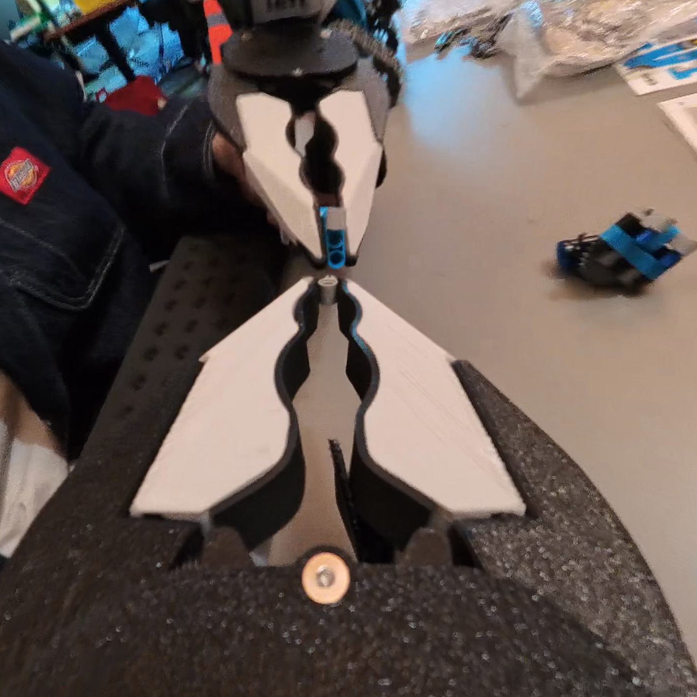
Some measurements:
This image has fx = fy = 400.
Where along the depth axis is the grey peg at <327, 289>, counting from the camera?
Close to 0.143 m.
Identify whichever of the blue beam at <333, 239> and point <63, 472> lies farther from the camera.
Point <63, 472> lies farther out.
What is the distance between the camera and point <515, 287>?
Its depth is about 0.241 m.
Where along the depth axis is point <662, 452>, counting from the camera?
Estimated at 0.175 m.
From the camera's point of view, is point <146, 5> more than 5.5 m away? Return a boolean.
false
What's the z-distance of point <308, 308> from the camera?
Depth: 0.122 m.
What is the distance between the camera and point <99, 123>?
Somewhere near 0.336 m.
